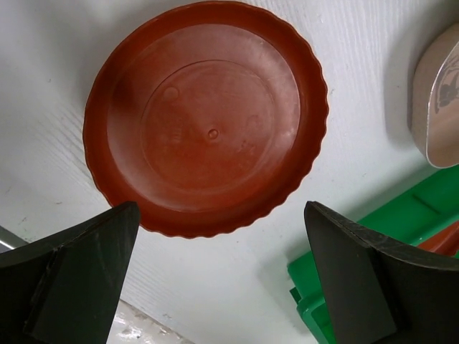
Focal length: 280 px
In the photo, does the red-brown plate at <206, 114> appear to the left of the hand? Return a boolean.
true
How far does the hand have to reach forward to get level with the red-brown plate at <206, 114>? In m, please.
0.077 m
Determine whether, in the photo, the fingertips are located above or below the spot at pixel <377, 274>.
above
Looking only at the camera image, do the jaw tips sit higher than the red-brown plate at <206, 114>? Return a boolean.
false
